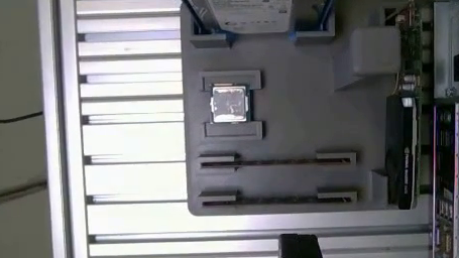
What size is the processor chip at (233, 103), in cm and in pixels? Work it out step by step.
Actual size: about 3.4 cm
Edge pixels: (211, 103), (248, 103)
Size in the image = 248 - 211 = 37 px
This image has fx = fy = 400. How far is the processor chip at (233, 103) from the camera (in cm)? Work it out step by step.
Distance = focal length * actual size / size in the image = 400 * 3.4 / 37 = 36.8 cm
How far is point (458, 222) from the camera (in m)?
0.331
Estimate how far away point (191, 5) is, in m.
0.284
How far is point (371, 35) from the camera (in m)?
0.239
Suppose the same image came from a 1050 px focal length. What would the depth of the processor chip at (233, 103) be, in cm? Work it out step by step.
Distance = focal length * actual size / size in the image = 1050 * 3.4 / 37 = 96.5 cm
